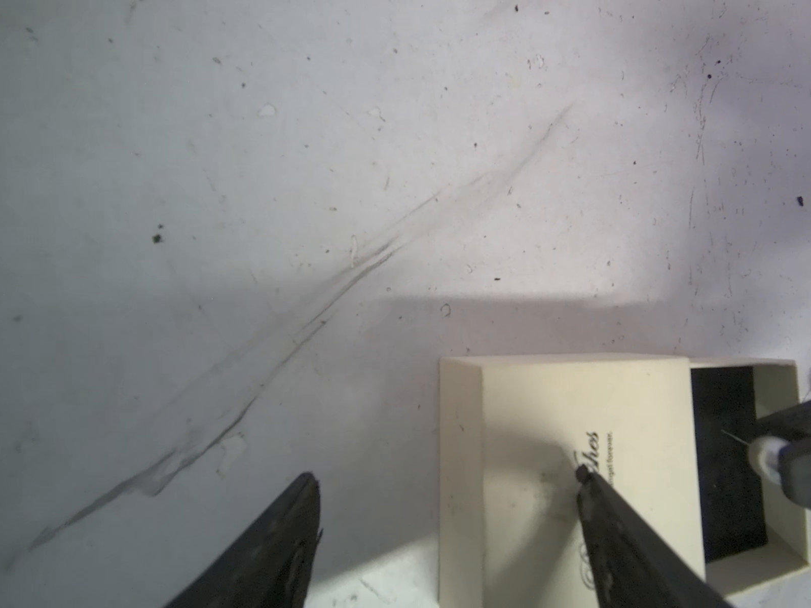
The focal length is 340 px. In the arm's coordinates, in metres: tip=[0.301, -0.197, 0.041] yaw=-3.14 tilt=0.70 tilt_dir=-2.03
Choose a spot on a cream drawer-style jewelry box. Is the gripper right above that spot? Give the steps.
Cream drawer-style jewelry box: pixel (581, 411)
Spot straight below the gripper: (447, 484)
Offset right in the picture ≈ 0.036 m
Offset up in the picture ≈ 0.020 m
Picture right, in the arm's axes = (cos(yaw), sin(yaw)) = (cos(-3.14), sin(-3.14)) = (-1.000, -0.002)
Picture up, in the arm's axes = (-sin(yaw), cos(yaw)) = (0.002, -1.000)
Move = offset right * picture right + offset up * picture up = 0.036 * (-1.000, -0.002) + 0.020 * (0.002, -1.000) = (-0.036, -0.020) m
Goal = tip + move = (0.301, -0.197) + (-0.036, -0.020) = (0.265, -0.217) m
Distance to move = sqrt((-0.036)^2 + (-0.020)^2) = 0.041 m
Lined up (within 0.02 m)? 0.041 >= 0.02, so no
